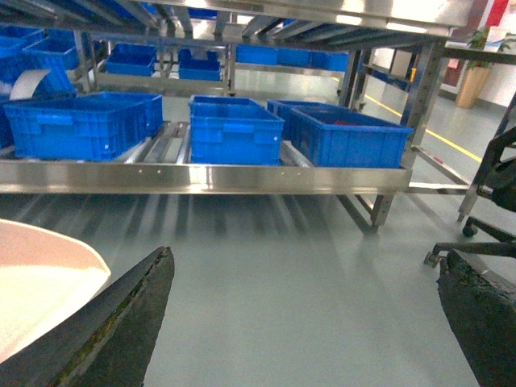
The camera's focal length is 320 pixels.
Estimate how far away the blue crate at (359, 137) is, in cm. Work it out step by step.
True size ~ 41.8 cm
Opposite edges: (299, 136), (406, 138)
Size in the image = sqrt((406 - 299)**2 + (138 - 136)**2) = 107 px
Distance from the camera = focal length * true size / size in the image = 320 * 41.8 / 107 = 125.0 cm
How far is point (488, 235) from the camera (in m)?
1.572
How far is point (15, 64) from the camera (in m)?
1.380
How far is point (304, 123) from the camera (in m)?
1.322
